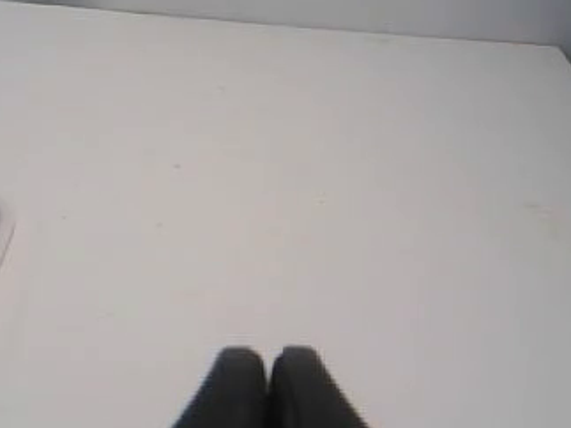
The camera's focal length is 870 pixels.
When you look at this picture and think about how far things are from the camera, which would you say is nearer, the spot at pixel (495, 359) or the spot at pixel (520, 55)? The spot at pixel (495, 359) is nearer.
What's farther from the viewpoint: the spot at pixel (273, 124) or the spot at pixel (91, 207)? The farther one is the spot at pixel (273, 124).
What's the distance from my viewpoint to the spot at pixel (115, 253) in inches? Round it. Estimated at 17 inches.
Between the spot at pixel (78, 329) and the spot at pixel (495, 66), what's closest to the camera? The spot at pixel (78, 329), it seems.
